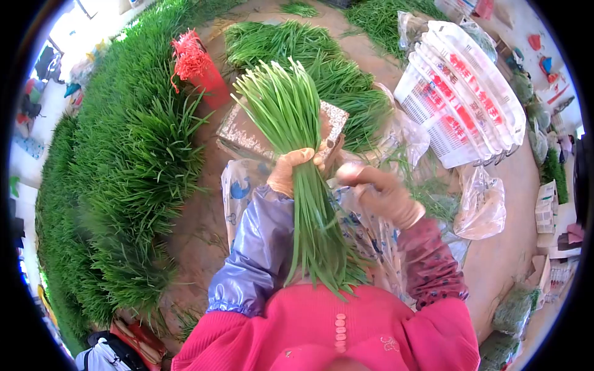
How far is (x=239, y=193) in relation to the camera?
0.435m

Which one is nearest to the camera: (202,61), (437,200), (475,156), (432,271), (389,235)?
(432,271)

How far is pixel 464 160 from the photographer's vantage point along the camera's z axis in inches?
28.70

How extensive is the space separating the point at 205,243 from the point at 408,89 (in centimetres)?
137.1

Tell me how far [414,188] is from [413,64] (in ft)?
2.159

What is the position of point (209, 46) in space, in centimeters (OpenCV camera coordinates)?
(-72.7, -109.9, 113.0)

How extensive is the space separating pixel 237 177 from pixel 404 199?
36.9cm

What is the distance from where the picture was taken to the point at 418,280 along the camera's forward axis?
28.2 cm

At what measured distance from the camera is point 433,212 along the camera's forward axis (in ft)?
2.764

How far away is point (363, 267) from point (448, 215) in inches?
33.57

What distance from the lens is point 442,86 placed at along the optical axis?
2.006ft

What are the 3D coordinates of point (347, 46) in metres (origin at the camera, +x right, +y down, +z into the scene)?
(0.357, -0.996, 1.110)

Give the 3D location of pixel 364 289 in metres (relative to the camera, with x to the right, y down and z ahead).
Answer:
(0.106, 0.176, 0.260)

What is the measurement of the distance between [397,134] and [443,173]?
0.398m

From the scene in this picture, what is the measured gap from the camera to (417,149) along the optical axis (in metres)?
0.898

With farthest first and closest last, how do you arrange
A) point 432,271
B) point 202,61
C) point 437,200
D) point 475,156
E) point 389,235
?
1. point 437,200
2. point 475,156
3. point 202,61
4. point 389,235
5. point 432,271

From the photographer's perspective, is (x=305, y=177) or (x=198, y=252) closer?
(x=305, y=177)

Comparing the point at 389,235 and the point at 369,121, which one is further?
the point at 369,121

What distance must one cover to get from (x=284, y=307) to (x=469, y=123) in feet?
3.387

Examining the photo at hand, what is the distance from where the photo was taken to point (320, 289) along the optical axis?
26.6cm

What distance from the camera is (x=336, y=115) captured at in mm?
690

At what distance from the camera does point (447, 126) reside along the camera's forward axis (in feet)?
2.381

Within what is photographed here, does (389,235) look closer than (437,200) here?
Yes
